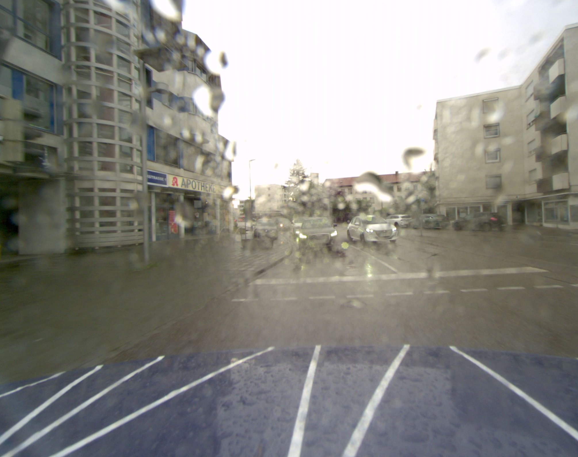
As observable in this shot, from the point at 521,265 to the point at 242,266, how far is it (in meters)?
8.06

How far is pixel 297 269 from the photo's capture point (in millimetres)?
8443

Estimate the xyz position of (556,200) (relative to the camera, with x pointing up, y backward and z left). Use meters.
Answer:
(2.17, -18.41, -21.33)

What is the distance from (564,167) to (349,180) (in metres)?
51.5

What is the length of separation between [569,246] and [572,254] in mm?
3063

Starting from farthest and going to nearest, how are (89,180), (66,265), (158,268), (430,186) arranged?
(430,186), (89,180), (66,265), (158,268)

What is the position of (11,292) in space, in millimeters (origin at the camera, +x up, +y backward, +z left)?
(-1404, -6801, 6178)

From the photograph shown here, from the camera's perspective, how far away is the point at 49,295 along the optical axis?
21.3 ft

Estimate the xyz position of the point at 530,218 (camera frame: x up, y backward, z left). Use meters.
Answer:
(1.02, -23.90, -24.56)

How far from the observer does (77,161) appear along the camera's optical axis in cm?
1150

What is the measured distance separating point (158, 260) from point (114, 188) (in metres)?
4.15

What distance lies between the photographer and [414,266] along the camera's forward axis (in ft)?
25.0

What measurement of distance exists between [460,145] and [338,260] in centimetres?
2639

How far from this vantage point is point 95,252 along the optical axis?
38.7 ft

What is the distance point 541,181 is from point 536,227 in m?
4.18

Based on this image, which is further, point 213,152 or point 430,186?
point 430,186

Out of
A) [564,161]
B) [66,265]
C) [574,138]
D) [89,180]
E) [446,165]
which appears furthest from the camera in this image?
[446,165]

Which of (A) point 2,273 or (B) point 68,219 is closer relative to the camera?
(A) point 2,273

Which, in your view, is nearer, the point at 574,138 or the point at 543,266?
the point at 543,266

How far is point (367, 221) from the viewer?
12.4 m

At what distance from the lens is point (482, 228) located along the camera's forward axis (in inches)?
724

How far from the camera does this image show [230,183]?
25.9 m

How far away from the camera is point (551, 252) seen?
8960 millimetres
